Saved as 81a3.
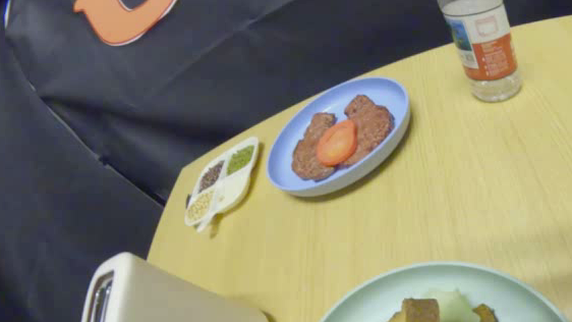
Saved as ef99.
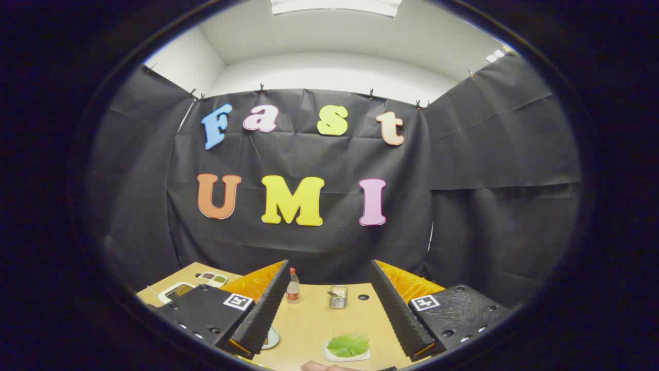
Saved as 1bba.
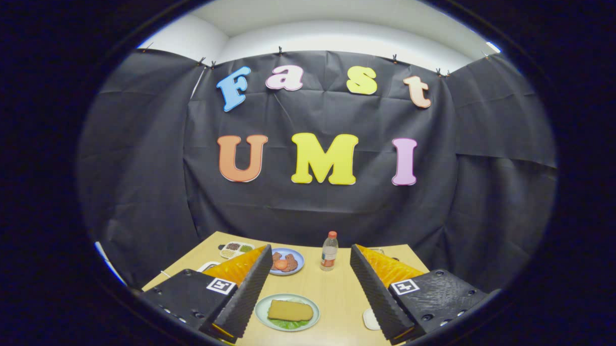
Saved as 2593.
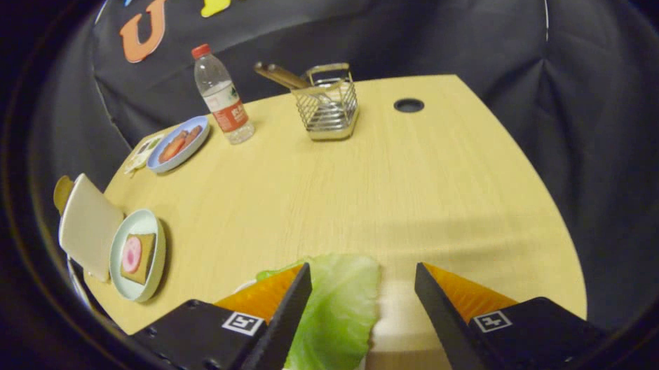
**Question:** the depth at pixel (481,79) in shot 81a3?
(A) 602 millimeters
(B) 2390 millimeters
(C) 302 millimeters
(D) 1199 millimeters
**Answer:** C

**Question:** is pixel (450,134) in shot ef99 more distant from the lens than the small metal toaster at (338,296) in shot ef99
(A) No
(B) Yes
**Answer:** B

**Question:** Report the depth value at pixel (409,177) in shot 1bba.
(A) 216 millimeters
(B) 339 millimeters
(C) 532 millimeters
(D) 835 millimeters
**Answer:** D

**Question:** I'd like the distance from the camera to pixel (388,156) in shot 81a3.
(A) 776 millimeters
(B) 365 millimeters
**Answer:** B

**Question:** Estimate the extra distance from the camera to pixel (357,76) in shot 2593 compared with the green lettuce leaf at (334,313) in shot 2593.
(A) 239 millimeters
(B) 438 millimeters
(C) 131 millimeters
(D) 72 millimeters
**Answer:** B

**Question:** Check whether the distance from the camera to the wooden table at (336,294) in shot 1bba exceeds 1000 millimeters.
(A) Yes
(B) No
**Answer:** B

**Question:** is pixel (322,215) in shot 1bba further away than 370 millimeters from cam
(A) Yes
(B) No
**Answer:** A

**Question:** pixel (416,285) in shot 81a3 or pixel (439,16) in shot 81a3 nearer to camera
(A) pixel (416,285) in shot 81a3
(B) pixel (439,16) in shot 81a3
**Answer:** A

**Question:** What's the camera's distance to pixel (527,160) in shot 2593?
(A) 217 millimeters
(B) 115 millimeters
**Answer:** A

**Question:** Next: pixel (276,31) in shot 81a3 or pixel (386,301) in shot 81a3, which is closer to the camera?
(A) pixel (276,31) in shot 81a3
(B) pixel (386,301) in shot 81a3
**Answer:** B

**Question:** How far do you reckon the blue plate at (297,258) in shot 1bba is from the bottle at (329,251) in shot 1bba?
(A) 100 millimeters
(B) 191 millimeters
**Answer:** B

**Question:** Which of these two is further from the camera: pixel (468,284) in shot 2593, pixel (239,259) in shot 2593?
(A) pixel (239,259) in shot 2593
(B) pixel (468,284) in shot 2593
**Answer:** A

